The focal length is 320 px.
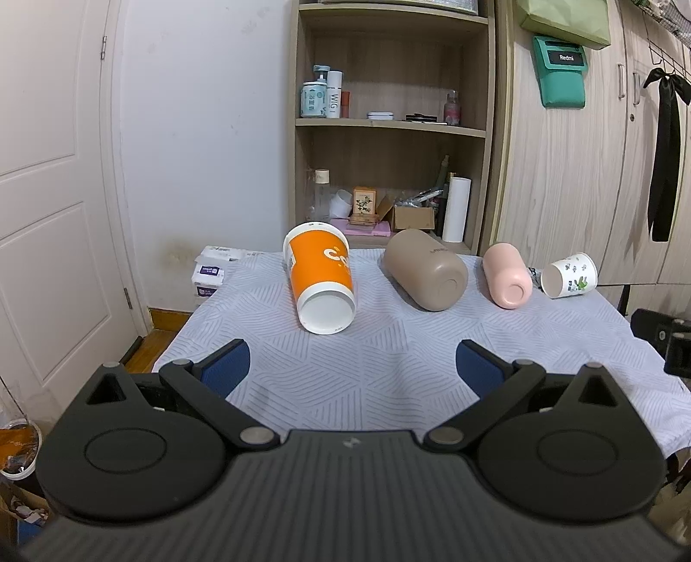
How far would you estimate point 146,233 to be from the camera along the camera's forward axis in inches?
46.41

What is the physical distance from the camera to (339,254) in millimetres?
366

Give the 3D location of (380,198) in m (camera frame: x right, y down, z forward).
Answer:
(0.097, -0.217, 1.006)

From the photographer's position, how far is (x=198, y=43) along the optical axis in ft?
2.841

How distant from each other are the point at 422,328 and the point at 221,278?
2.357ft

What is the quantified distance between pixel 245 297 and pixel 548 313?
0.393m

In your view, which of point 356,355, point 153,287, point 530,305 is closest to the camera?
point 356,355

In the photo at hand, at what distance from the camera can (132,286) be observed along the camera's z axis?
1221 millimetres

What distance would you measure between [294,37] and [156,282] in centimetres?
118.3

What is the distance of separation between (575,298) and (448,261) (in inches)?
9.89

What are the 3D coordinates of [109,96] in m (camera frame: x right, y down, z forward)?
(-0.956, -0.676, 0.868)

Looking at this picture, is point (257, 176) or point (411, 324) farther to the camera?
point (257, 176)

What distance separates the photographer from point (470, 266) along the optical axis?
478 millimetres

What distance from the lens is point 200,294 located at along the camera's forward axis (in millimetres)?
928

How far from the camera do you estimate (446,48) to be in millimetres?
795

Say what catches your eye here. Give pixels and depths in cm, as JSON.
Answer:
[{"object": "bench", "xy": [389, 381], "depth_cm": 26.8}, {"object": "glossy orange paper cup", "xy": [322, 277], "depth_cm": 31.9}, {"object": "smooth pink tumbler", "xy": [506, 281], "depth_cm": 36.4}, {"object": "matte tan tumbler", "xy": [426, 270], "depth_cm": 35.0}]

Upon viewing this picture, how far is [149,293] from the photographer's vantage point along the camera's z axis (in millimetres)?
1304

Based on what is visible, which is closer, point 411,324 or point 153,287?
point 411,324
